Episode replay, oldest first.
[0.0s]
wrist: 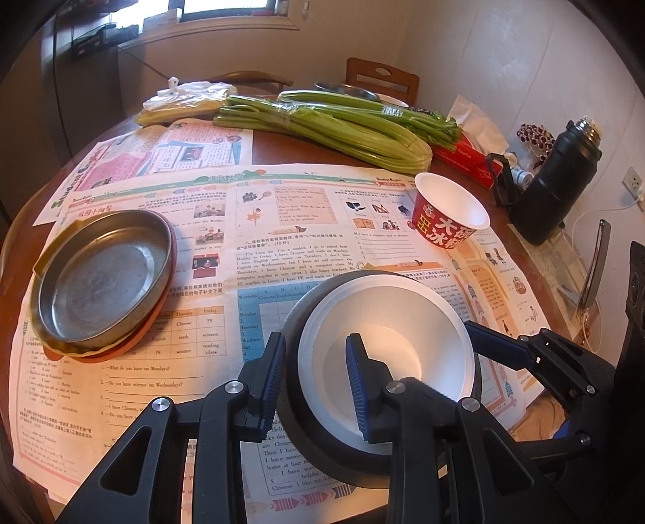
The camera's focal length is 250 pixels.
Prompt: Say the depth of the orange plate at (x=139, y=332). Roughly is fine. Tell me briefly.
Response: About 5 inches.

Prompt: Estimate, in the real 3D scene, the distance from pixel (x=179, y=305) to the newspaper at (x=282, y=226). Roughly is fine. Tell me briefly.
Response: Roughly 5 inches.

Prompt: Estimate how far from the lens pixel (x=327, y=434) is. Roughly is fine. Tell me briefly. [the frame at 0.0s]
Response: Approximately 4 inches.

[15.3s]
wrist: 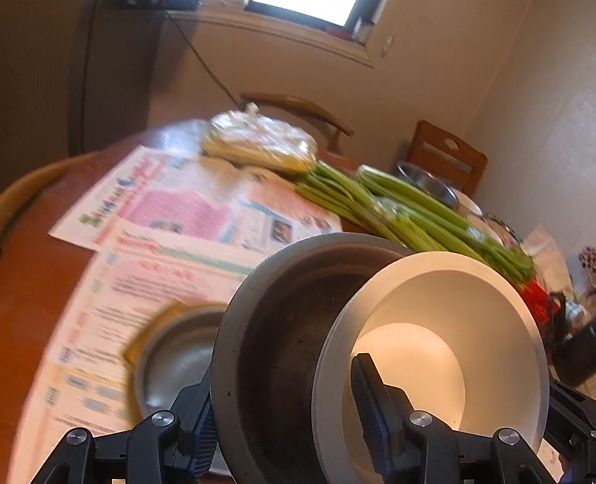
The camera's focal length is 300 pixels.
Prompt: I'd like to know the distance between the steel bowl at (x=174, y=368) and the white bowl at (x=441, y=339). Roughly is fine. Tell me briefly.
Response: Just about 7 inches.

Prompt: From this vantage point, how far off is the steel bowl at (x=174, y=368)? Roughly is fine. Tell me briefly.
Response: 8 inches from the camera.

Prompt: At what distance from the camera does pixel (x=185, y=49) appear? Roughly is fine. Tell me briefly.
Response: Somewhere near 41 inches.

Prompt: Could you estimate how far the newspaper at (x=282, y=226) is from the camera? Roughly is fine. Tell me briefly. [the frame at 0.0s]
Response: Estimated at 10 inches.

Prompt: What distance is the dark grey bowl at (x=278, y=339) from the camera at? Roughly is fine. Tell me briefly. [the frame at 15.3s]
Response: It's about 5 inches away.

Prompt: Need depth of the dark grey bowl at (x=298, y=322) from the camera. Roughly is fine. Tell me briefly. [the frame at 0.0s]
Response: It's roughly 5 inches from the lens.

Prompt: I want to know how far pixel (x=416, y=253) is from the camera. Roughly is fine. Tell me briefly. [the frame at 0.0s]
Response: Roughly 10 inches.

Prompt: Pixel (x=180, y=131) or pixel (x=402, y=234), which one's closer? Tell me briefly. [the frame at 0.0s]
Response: Closer: pixel (x=402, y=234)

